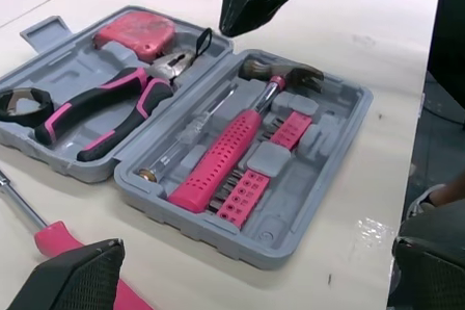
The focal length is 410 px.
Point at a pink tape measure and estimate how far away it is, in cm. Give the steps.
Position in the image: (139, 32)
Opposite edges: (106, 24), (170, 43)
Apparent span = √((170 − 106)² + (43 − 24)²) = 67 px
True span ≈ 6.1 cm
Distance = focal length × true span ÷ apparent span = 410 × 6.1 ÷ 67 = 37.3 cm
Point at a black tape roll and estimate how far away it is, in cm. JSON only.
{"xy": [17, 102], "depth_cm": 29.5}
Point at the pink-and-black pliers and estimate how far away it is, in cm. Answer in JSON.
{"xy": [84, 102], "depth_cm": 28.5}
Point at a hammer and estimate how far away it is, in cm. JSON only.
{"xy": [229, 148], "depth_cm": 26.3}
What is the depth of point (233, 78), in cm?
33.8
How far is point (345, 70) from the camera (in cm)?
38.2
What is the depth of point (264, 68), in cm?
34.4
